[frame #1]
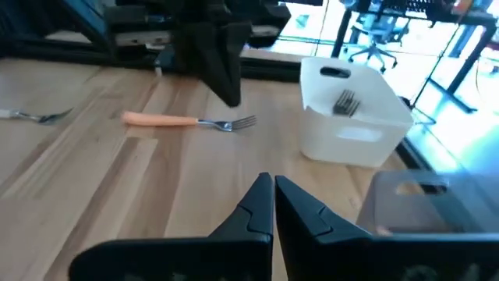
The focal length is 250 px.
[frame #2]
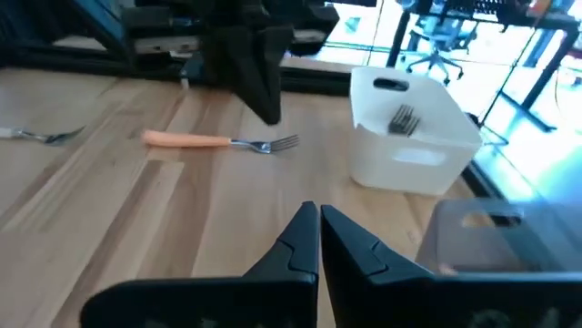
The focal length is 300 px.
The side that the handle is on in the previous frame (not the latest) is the left.
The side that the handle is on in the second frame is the left.
